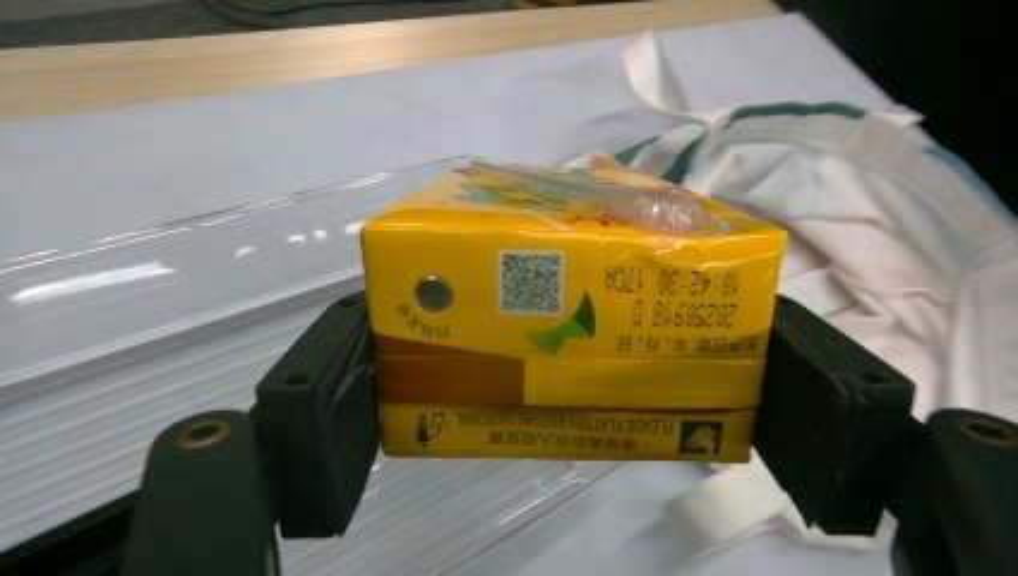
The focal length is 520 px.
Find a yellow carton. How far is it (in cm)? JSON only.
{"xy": [570, 325], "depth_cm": 8.0}
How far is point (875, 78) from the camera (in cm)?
60.3
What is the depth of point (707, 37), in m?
0.512
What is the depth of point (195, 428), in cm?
6.8
